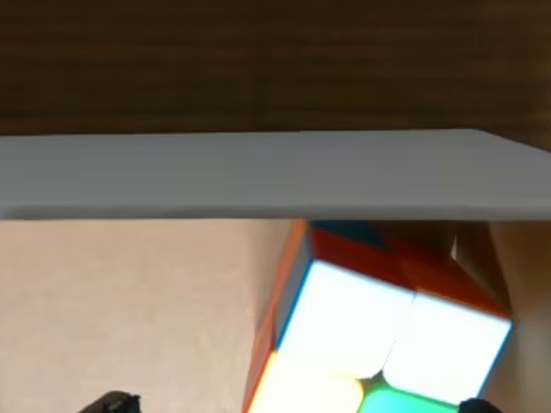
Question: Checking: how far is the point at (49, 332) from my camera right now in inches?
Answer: 7.3 inches

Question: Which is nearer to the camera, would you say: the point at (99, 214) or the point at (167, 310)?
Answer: the point at (99, 214)

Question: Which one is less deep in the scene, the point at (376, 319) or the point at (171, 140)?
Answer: the point at (376, 319)

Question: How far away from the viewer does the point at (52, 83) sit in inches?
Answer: 6.6 inches

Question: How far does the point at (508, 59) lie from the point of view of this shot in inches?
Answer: 6.4 inches

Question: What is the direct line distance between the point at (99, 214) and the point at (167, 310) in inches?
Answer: 4.5 inches

